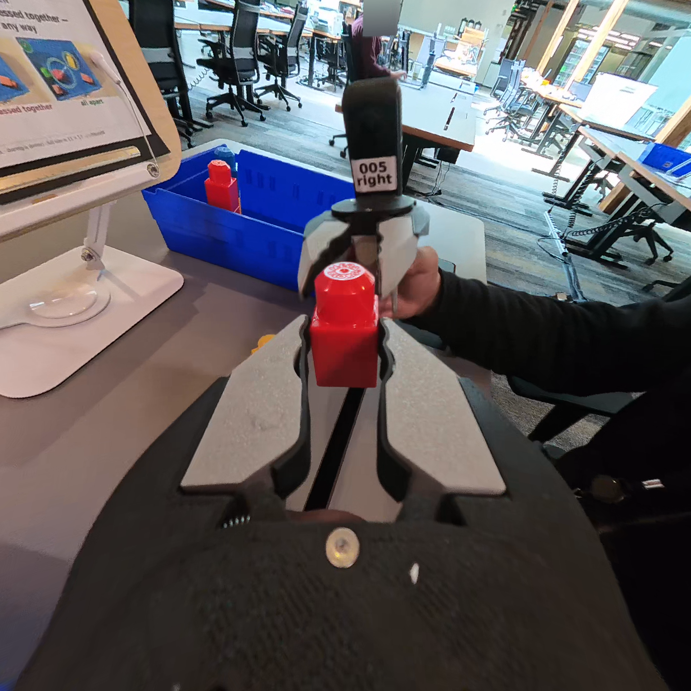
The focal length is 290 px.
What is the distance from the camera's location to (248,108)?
135.44 inches

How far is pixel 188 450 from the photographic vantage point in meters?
0.070

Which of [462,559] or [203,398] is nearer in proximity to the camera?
[462,559]

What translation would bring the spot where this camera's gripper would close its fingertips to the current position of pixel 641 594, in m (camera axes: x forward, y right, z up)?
(0.133, 0.292, -0.260)

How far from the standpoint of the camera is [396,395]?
87 millimetres

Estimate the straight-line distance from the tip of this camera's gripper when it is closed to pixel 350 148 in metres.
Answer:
0.179

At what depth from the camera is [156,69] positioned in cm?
220.8

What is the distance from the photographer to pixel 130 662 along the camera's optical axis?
0.038m

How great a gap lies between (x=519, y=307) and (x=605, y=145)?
3223 mm

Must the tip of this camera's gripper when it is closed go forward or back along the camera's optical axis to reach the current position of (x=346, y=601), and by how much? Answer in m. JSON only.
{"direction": "back", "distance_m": 0.109}

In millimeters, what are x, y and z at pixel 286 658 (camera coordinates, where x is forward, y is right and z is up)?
(39, -8, -42)

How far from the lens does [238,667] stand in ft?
0.125

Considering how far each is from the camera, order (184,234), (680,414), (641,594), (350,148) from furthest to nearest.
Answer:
(184,234), (680,414), (641,594), (350,148)

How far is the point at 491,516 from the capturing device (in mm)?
58

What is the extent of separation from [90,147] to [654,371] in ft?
2.125

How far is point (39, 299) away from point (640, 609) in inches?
28.18

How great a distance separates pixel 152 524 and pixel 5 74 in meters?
0.349

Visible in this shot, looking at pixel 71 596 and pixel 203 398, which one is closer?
pixel 71 596

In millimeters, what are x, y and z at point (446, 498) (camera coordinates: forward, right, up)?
(63, 22, -33)

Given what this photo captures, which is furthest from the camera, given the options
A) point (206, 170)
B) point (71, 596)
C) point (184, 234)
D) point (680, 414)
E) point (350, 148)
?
point (206, 170)

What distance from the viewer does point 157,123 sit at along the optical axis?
314 mm

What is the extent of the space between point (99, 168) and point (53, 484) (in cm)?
27.7

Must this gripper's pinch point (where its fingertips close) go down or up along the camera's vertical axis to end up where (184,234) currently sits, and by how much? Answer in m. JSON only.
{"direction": "up", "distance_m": 0.146}

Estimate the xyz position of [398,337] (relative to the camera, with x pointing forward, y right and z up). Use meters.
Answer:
(0.113, 0.021, 0.003)

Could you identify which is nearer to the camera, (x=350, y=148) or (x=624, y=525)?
(x=350, y=148)

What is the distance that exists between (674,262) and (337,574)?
14.264ft

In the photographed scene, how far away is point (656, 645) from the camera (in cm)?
27.0
